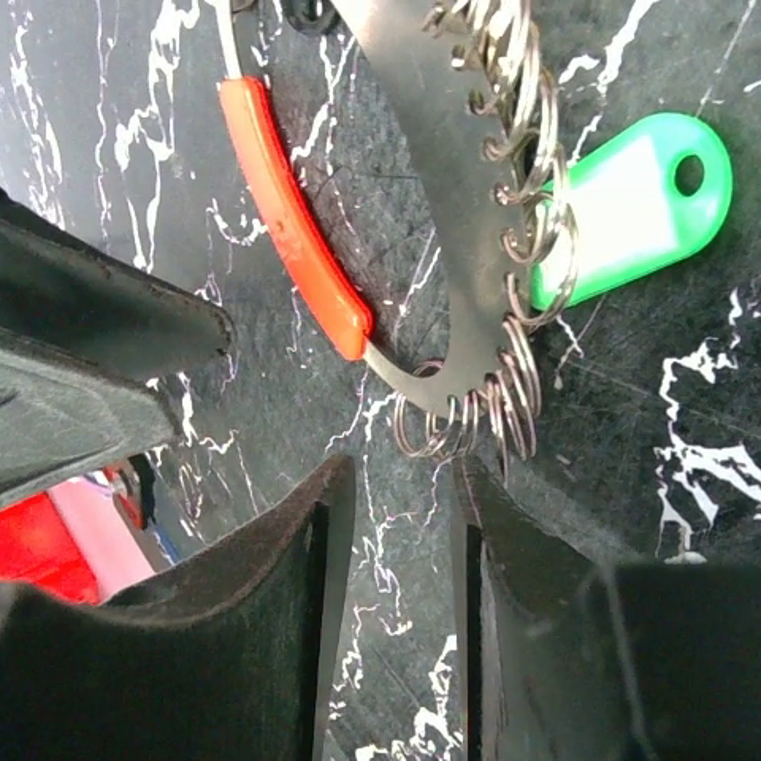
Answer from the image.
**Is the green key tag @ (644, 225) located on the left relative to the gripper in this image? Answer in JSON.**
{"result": false}

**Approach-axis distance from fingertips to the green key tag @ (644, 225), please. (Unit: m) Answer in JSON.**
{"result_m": 0.005}

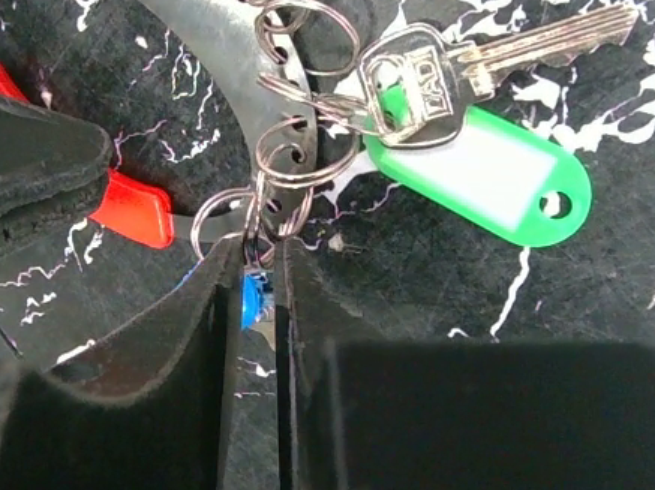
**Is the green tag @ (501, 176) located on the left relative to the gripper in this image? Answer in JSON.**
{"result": false}

